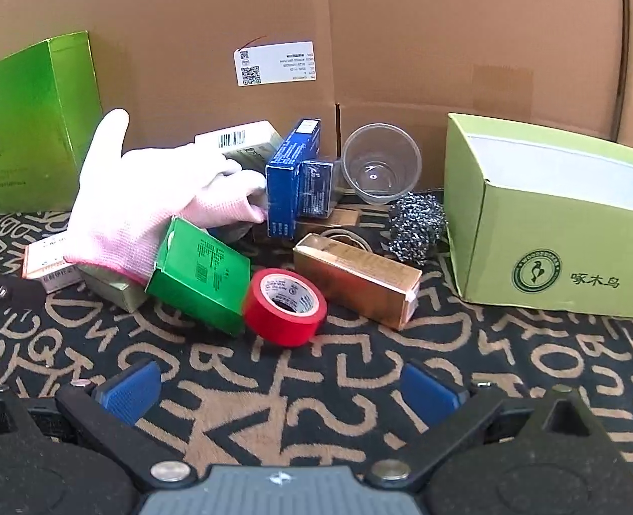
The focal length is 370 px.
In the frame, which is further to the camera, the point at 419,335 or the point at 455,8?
the point at 455,8

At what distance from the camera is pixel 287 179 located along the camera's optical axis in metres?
0.240

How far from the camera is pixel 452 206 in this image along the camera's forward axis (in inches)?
11.53

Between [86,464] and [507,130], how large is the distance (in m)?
0.377

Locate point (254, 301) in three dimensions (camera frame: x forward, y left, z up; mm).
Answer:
(200, 33, -24)

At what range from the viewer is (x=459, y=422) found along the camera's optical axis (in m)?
0.071

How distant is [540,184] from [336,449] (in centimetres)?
31.9

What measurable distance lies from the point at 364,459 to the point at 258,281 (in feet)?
0.370

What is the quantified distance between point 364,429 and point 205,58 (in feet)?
1.193

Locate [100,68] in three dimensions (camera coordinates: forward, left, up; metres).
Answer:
(0.344, 0.246, 0.226)

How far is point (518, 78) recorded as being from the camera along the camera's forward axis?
1.039 feet

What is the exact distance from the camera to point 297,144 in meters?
0.266

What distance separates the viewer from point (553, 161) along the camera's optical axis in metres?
0.309

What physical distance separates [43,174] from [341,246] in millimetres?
369

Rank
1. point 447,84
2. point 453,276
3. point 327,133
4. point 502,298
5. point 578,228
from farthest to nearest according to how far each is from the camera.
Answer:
point 327,133
point 447,84
point 453,276
point 502,298
point 578,228

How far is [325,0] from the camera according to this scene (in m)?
0.296

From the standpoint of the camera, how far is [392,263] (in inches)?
8.97

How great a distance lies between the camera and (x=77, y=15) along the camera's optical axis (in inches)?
11.93

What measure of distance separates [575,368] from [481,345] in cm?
6.9

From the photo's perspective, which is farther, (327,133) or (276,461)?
(327,133)

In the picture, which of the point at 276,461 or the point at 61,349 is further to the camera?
the point at 61,349

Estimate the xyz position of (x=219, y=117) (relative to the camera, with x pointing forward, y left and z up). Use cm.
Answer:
(37.6, 10.2, 15.2)

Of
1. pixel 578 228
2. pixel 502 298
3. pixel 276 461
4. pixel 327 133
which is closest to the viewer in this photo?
pixel 276 461
